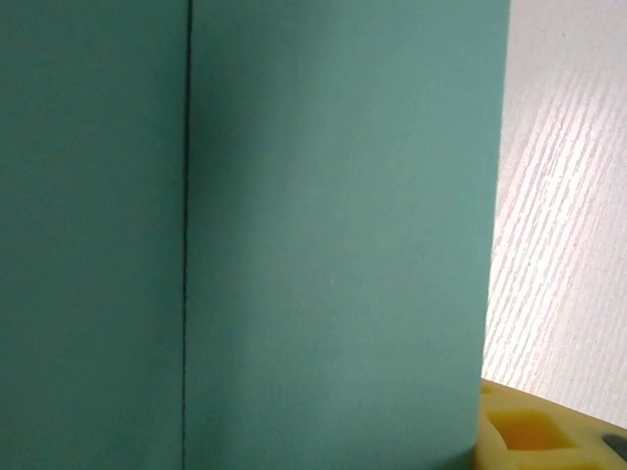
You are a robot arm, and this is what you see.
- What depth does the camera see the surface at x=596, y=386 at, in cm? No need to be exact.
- 16 centimeters
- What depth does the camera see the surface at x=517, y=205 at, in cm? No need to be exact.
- 16 centimeters
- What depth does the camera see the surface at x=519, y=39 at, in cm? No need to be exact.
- 15 centimeters
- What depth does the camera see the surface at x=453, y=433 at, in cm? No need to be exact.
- 6 centimeters
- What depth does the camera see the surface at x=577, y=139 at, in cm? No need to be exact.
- 15 centimeters
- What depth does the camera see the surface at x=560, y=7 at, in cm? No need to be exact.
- 15 centimeters
